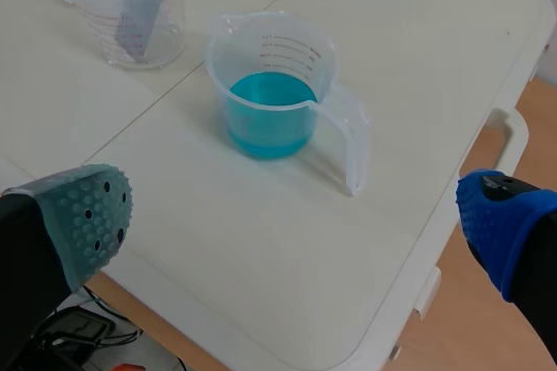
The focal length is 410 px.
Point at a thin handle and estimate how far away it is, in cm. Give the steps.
Pixel: (509, 123)
Edge pixels: (504, 109), (514, 170)
Size in pixels = √((514 - 504)² + (170 - 109)²) = 62 px
Actual size ≈ 6.5 cm
Depth = focal length · actual size / size in pixels = 410 · 6.5 / 62 = 43.0 cm
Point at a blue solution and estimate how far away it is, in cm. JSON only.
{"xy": [265, 133], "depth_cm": 30.7}
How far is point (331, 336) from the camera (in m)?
0.28
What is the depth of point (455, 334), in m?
0.51
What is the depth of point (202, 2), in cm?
41.7
